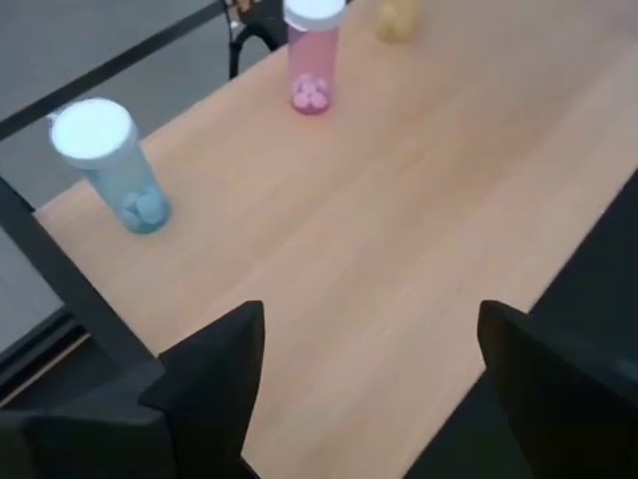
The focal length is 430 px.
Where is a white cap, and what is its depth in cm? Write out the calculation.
Position in the image: (93, 128)
Opposite edges: (53, 146), (132, 120)
Span in pixels = sqrt((132 - 53)**2 + (146 - 120)**2) = 83 px
Physical span ~ 2.7 cm
Distance = focal length * physical span / span in pixels = 430 * 2.7 / 83 = 14.0 cm
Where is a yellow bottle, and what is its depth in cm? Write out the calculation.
Position in the image: (398, 20)
Opposite edges: (376, 21), (418, 21)
Span in pixels = 418 - 376 = 42 px
Physical span ~ 2.5 cm
Distance = focal length * physical span / span in pixels = 430 * 2.5 / 42 = 25.6 cm
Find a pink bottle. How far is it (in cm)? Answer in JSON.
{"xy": [311, 84], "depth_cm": 21.7}
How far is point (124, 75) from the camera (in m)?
1.521
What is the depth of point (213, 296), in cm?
18.7
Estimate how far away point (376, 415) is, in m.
0.172
